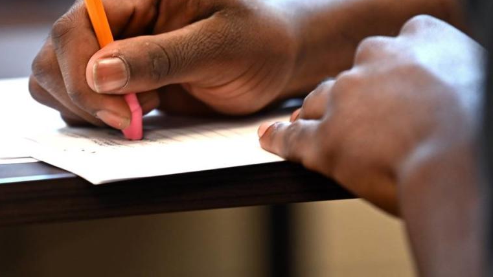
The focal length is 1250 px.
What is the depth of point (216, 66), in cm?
63.9
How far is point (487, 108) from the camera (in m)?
0.386
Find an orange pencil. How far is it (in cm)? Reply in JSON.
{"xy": [103, 30], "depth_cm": 61.3}
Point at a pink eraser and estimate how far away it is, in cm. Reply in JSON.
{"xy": [135, 118], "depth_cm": 62.2}
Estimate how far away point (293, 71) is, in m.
0.690
